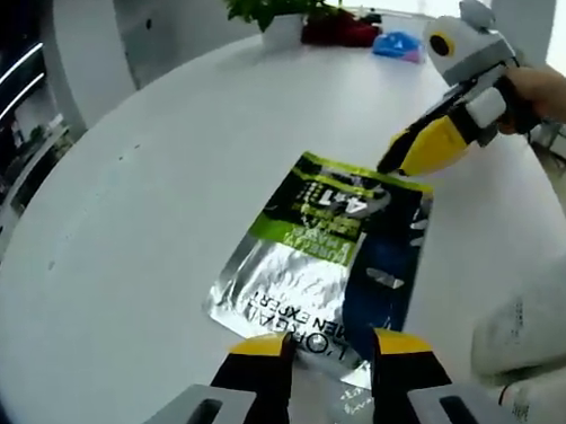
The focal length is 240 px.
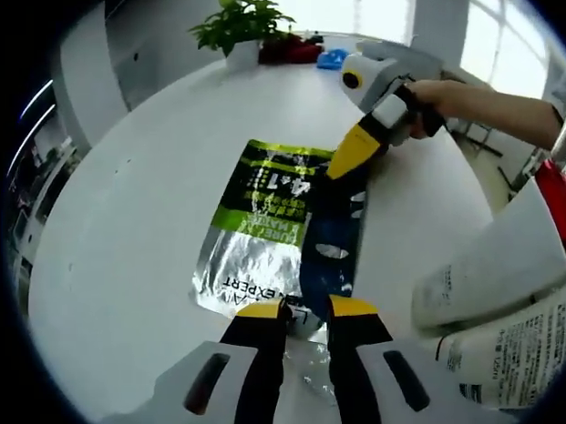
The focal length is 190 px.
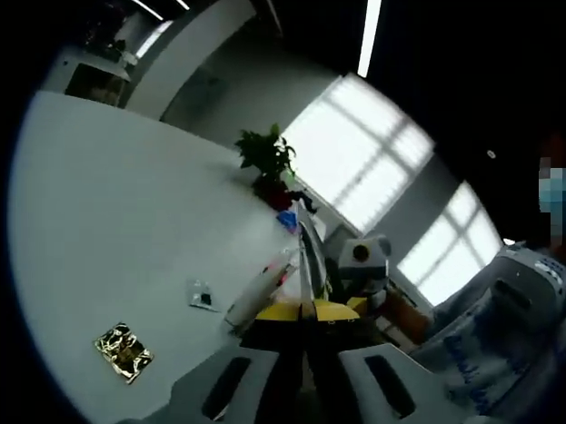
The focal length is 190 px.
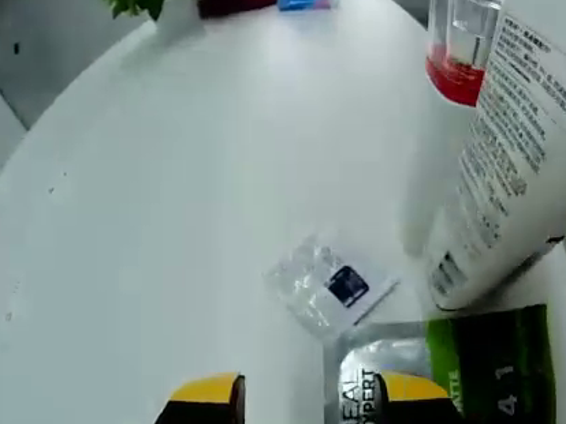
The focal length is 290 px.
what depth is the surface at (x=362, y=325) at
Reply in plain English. The depth is 6 inches.
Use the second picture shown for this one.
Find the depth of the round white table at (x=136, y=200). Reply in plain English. I'd estimate 8 inches.
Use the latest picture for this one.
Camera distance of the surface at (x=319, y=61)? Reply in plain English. That's 15 inches.
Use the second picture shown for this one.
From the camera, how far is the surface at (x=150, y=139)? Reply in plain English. It's about 12 inches away.
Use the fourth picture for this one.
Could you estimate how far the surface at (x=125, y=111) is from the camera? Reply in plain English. Around 17 inches.
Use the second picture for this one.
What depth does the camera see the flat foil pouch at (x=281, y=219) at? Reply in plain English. About 6 inches from the camera.
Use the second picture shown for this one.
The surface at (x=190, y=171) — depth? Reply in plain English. 9 inches from the camera.
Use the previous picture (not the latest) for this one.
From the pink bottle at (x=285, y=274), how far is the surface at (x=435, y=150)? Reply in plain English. Best guess: 114 inches.
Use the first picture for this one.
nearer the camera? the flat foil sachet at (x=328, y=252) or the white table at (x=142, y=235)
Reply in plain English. Going with the flat foil sachet.
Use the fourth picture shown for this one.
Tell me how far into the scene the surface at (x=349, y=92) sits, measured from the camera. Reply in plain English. Maybe 12 inches.
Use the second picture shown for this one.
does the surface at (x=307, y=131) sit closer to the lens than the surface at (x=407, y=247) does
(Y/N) N.
